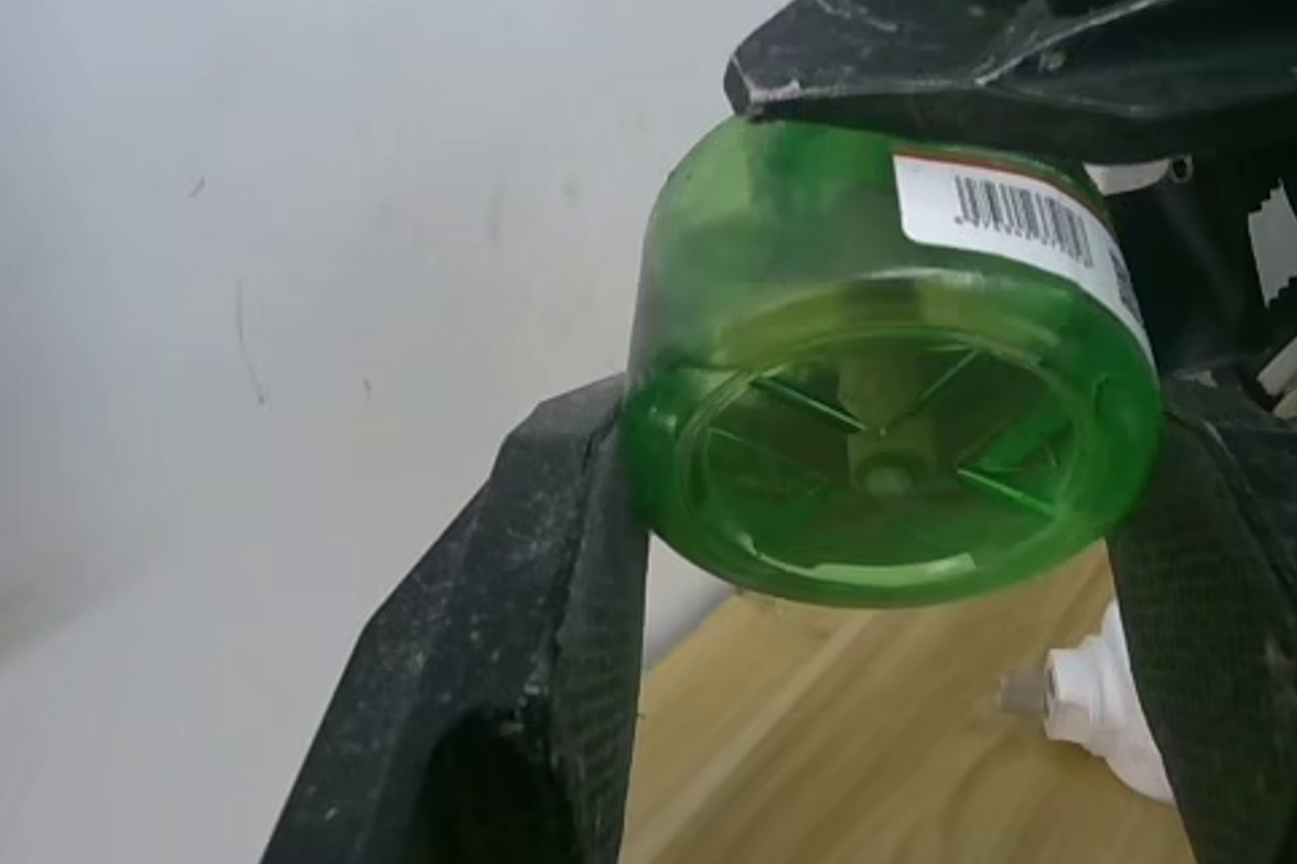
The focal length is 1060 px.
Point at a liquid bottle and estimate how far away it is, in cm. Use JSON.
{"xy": [870, 407], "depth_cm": 8.2}
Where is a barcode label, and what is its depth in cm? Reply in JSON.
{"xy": [1013, 211], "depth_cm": 8.1}
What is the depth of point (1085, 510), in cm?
8.6
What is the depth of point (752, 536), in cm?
9.0
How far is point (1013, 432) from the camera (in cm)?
8.3
